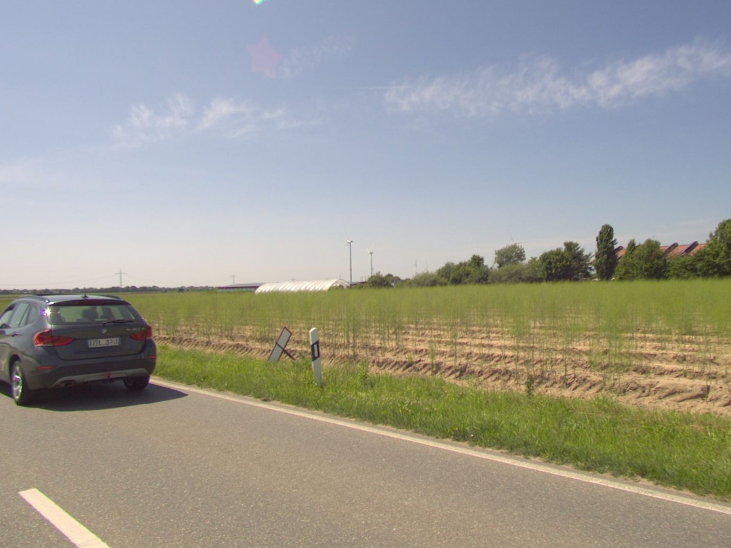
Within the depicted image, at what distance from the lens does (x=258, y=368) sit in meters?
10.5

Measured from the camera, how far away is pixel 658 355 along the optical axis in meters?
11.3

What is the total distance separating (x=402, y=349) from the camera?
14.3 metres

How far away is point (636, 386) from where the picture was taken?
8000 millimetres

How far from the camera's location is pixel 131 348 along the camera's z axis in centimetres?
632

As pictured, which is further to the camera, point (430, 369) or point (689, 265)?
point (689, 265)

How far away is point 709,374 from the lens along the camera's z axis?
8981 millimetres

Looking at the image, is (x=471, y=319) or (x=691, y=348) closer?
(x=691, y=348)

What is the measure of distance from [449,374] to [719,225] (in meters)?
82.7

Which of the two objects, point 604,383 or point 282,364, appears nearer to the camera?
point 604,383

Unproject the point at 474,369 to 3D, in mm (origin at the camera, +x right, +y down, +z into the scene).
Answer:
(2149, 1815, 10239)

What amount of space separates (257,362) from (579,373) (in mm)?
5703

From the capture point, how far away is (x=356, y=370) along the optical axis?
10.3 m

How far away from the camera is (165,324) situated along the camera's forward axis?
6.76m

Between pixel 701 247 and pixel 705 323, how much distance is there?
258 feet

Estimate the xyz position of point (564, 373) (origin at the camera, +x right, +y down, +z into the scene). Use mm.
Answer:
(3455, 1679, 8925)

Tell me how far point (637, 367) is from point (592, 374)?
6.29 feet

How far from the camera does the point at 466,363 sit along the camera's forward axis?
501 inches

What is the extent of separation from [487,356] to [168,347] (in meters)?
7.86

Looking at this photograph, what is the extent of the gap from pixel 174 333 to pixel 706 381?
7.60 metres

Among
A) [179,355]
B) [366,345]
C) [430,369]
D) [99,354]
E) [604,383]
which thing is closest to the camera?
[99,354]

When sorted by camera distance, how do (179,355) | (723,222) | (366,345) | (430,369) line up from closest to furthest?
(179,355)
(430,369)
(366,345)
(723,222)

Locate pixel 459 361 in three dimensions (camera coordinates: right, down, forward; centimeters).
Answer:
(192, 174, 1067)
